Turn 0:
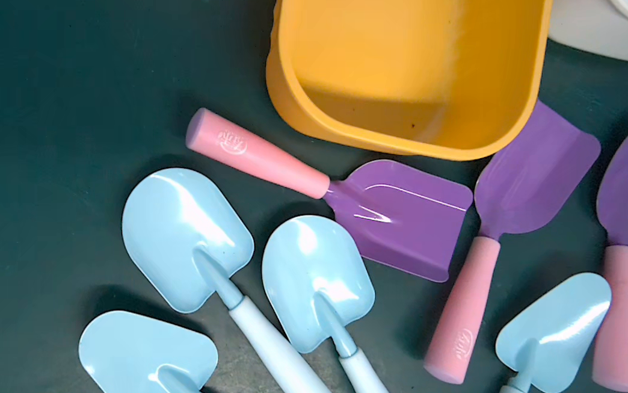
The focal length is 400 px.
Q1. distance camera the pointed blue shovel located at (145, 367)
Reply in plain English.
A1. Maybe 0.242 meters.

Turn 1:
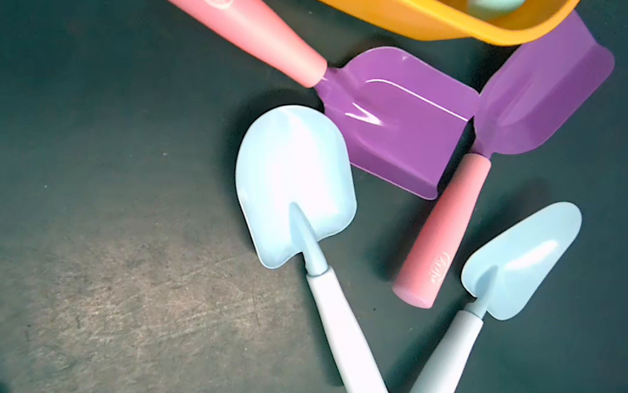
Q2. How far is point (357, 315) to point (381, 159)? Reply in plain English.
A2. Estimated: 0.106 meters.

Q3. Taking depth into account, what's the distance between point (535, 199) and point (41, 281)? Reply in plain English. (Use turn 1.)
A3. Roughly 0.356 meters.

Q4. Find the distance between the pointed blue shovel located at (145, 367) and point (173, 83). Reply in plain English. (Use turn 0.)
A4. Just about 0.176 meters.

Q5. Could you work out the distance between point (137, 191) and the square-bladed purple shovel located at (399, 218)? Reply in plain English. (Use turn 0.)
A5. approx 0.184 meters

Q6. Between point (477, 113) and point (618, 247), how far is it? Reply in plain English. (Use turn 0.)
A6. Approximately 0.178 meters.

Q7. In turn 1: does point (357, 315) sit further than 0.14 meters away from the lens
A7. yes

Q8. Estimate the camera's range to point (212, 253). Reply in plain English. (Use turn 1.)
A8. 0.237 meters, roughly.

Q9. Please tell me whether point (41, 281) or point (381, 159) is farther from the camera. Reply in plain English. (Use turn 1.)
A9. Point (381, 159) is the more distant one.

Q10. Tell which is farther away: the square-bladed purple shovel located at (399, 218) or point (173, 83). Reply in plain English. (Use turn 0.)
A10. The square-bladed purple shovel located at (399, 218) is deeper.

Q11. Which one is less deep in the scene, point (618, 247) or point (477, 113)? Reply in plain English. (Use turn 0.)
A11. Point (477, 113) is in front.

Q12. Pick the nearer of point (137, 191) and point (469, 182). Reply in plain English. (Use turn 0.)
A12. point (137, 191)

